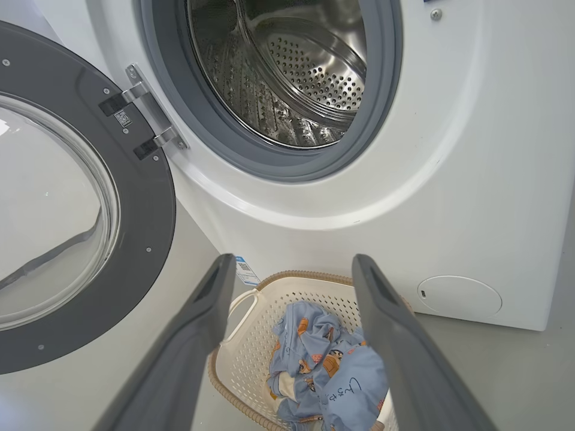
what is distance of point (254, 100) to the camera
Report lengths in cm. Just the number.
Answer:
53
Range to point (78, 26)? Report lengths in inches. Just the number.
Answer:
15
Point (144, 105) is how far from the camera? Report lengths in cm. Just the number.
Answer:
41
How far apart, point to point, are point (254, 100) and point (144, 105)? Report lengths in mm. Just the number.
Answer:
191
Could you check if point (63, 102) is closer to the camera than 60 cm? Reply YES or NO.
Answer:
YES
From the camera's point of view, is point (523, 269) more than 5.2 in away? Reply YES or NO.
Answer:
YES
